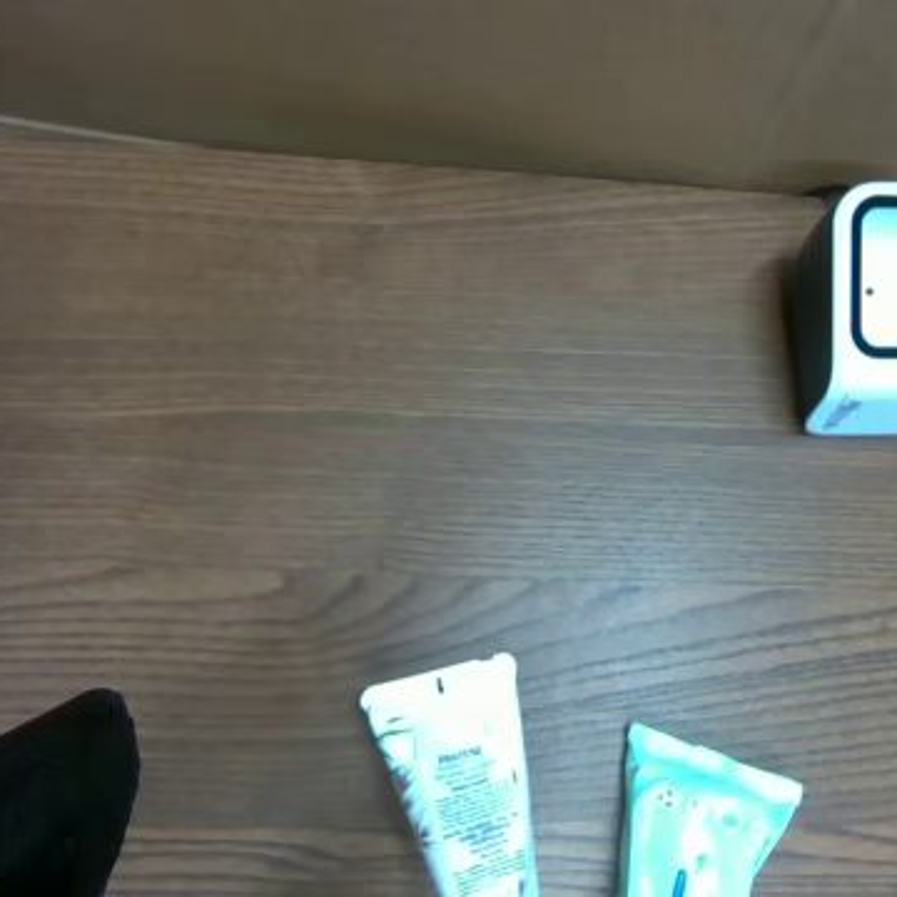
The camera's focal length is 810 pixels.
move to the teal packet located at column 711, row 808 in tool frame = right: 80 mm, then down: 253 mm, then forward: 202 mm
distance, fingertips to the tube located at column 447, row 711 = 307 mm
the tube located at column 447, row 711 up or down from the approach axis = down
